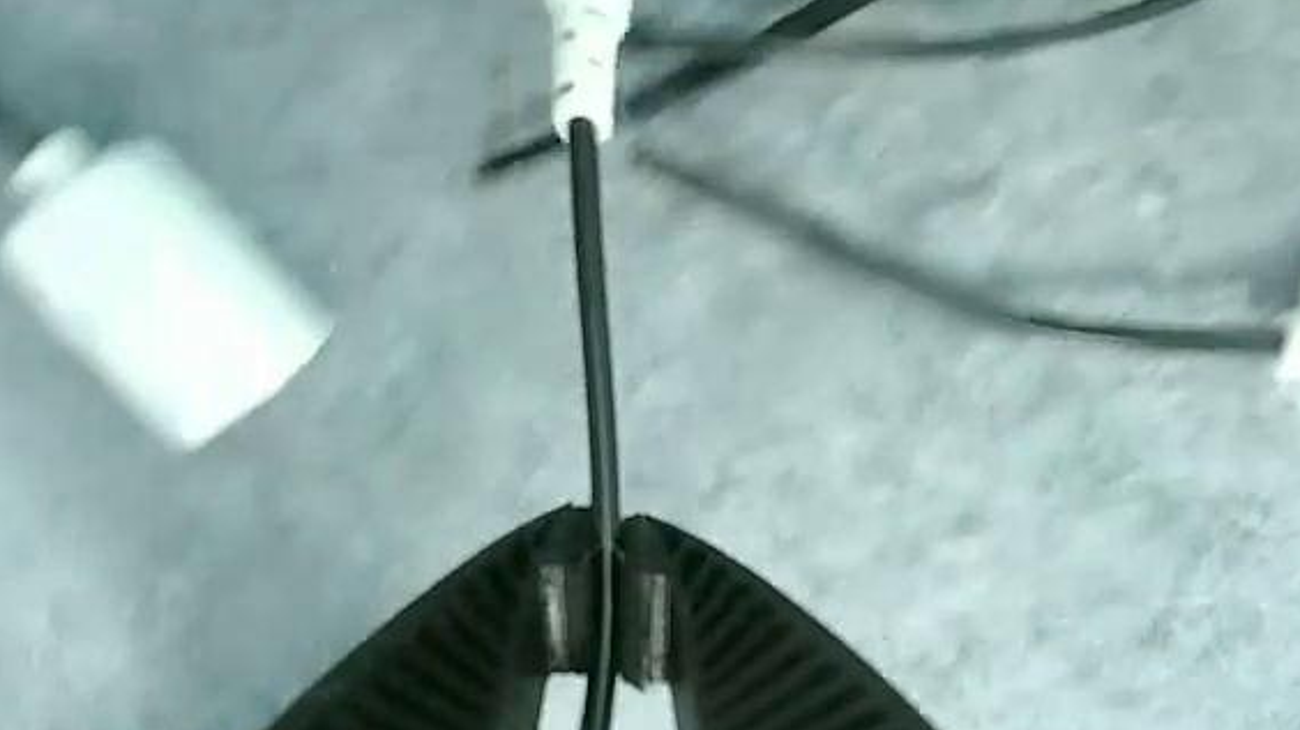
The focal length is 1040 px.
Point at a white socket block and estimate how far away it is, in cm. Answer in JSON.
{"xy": [125, 254], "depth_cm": 18.0}
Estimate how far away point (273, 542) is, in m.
0.23
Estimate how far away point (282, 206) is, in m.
0.19
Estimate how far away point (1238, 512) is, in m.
0.22
